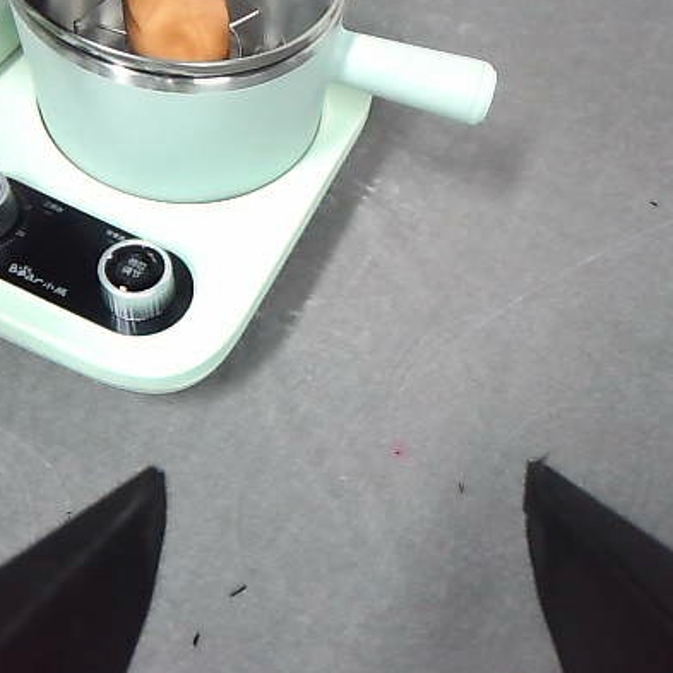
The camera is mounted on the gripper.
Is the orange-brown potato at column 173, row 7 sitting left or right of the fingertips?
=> left
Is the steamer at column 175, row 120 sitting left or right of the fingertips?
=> left
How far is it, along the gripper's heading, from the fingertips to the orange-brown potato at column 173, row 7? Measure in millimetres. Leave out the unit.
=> 280
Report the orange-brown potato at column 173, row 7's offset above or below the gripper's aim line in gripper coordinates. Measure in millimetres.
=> 71 up
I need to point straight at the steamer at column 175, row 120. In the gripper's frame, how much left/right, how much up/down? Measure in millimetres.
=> 76 left / 24 up
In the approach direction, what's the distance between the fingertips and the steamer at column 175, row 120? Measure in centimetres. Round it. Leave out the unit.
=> 25
